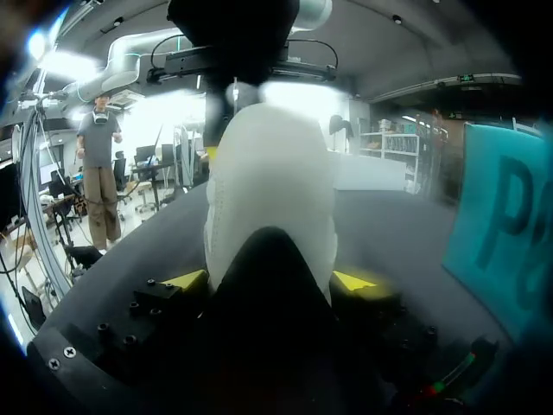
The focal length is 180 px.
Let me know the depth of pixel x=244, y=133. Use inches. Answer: 3.1 in.
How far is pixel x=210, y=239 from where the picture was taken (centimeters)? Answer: 8.7 cm.
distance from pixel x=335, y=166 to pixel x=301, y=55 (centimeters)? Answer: 404.6 cm.
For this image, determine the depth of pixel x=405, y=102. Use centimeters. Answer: 291.3 cm.
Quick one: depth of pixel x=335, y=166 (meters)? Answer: 0.467 m.
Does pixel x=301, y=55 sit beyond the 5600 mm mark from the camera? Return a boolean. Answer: False
